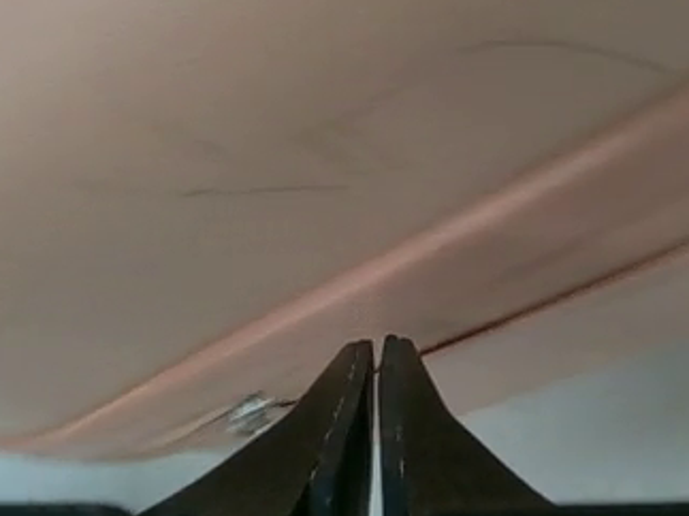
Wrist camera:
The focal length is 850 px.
1. Has pixel (638, 33) got more than 0.06 m of space between it and the camera?
yes
2. Tell which is farther away: pixel (527, 438) or pixel (679, 50). Reply in plain English.
It's pixel (527, 438).
3. Find the distance between pixel (577, 487) and the camera. Reply in plain English.
0.251 m or so.
4. From the camera's point of view, is pixel (201, 485) or pixel (493, 195) farther away? Reply in plain English.
Pixel (493, 195), by depth.
5. What distance separates pixel (455, 114) from the camera? Reply in plain English.
Roughly 0.121 m.
6. How far is pixel (201, 485) away from pixel (638, 33)? Reply in plain English.
The distance is about 0.077 m.
